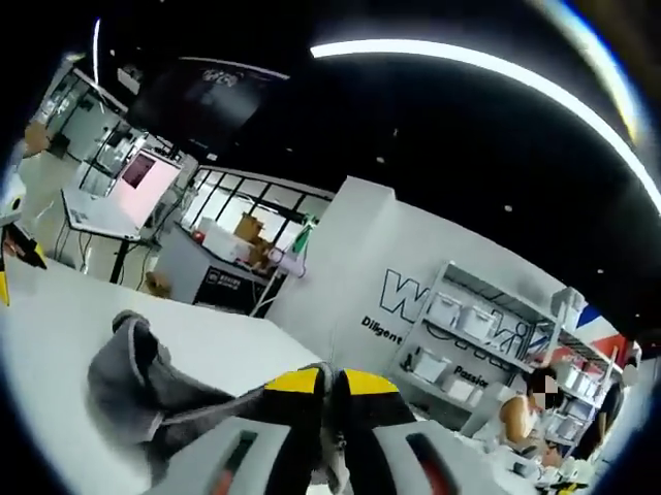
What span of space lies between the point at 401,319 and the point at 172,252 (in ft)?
9.138

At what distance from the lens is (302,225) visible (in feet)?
12.435

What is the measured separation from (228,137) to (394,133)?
2259 millimetres

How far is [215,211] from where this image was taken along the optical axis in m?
4.688

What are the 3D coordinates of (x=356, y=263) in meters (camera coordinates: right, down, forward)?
(0.299, -0.025, 2.575)

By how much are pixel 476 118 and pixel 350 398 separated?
7.360 feet

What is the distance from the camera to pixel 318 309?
259.1 cm

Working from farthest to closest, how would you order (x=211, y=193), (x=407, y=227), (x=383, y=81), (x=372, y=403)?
(x=211, y=193), (x=407, y=227), (x=383, y=81), (x=372, y=403)

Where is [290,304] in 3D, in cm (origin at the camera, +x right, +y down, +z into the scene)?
(-50.8, 48.9, 266.4)

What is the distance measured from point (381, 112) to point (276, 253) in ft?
6.245

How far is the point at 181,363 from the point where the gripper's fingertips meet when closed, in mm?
417

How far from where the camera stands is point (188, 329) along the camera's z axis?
488mm

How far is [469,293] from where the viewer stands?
85.09 inches

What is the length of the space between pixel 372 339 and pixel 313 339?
2.308 ft

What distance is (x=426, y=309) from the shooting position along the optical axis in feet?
5.799

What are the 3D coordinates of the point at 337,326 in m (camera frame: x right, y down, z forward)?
(0.069, 0.742, 2.593)

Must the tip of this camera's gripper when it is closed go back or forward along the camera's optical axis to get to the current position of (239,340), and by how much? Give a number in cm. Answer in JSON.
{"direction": "forward", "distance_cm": 50.7}

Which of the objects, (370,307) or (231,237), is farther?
(370,307)

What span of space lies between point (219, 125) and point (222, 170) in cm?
565.9

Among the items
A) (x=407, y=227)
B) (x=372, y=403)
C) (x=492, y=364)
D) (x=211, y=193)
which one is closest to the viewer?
(x=372, y=403)

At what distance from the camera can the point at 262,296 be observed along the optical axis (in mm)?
2382

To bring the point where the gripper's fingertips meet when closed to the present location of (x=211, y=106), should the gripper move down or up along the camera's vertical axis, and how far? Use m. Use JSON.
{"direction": "up", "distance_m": 0.522}

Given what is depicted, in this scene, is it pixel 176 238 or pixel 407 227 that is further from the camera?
pixel 407 227

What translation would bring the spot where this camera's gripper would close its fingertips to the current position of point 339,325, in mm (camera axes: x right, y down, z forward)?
(83, 673, 2463)

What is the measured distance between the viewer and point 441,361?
173.2cm

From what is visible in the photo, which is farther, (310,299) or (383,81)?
(310,299)

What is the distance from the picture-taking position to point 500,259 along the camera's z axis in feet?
7.123
